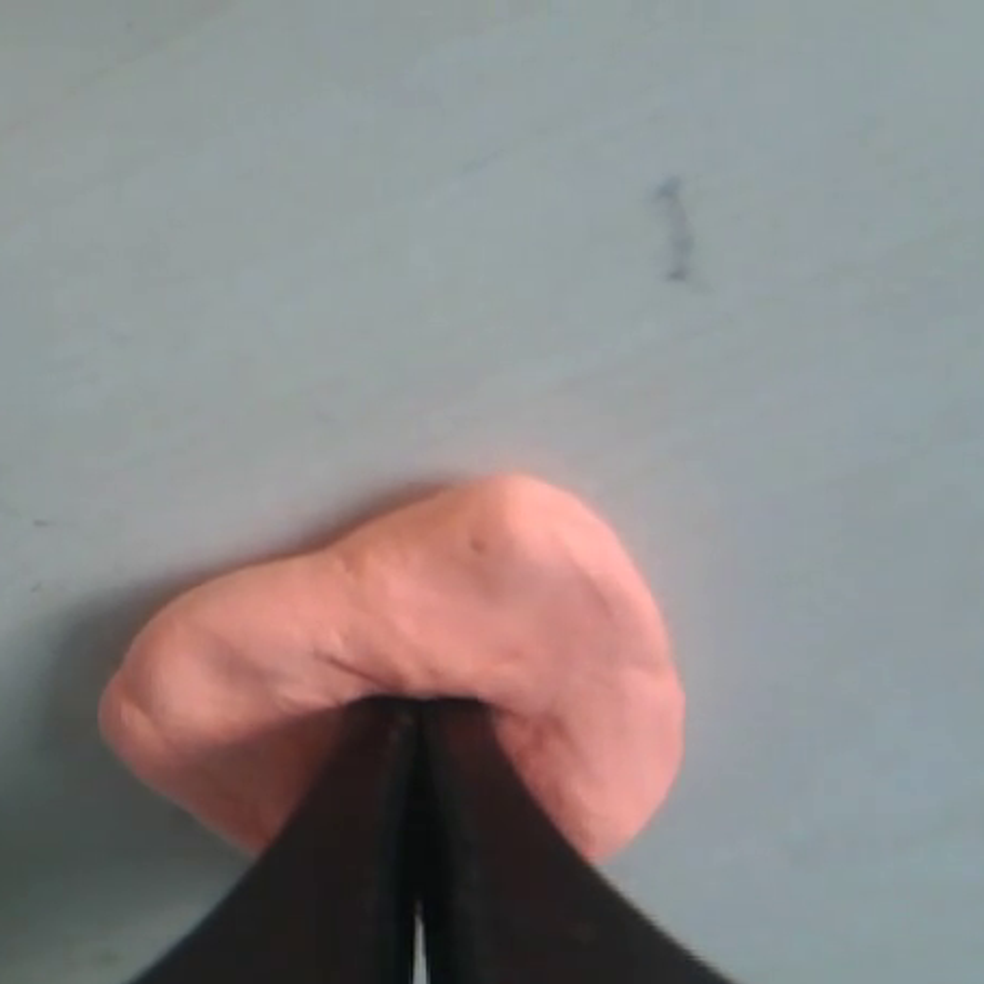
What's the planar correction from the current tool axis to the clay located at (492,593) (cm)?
0.7 to the right, 2.3 up

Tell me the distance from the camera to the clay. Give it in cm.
11.2

